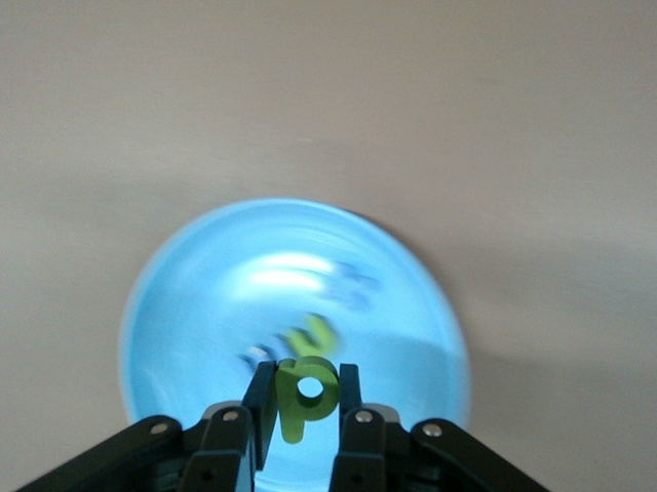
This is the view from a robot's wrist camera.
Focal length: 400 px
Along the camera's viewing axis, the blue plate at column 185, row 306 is 0.246 m out.
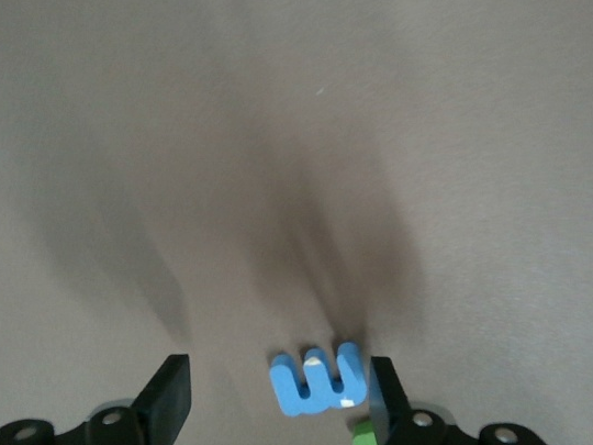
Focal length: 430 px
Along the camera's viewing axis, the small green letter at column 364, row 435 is 0.171 m out.
